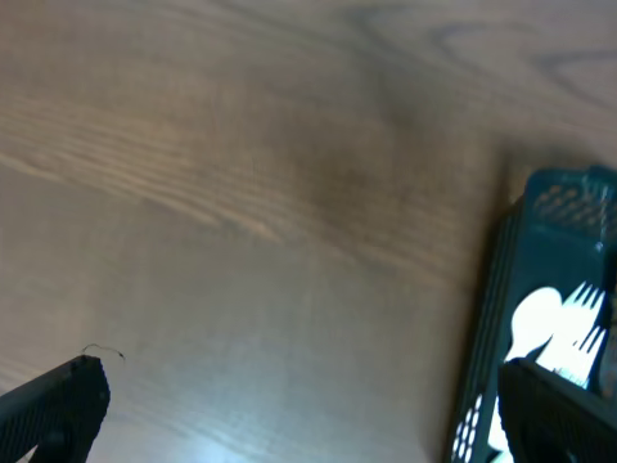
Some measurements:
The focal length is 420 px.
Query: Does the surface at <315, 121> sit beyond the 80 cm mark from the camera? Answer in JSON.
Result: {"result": false}
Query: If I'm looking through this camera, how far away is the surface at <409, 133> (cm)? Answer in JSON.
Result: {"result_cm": 40.9}
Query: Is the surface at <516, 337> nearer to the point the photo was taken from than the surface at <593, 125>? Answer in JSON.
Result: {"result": true}
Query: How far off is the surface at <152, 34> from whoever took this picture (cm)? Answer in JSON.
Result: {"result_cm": 43.0}
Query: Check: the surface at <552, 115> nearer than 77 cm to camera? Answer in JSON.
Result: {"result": true}
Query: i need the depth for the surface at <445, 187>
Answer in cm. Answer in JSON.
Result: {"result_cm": 39.7}
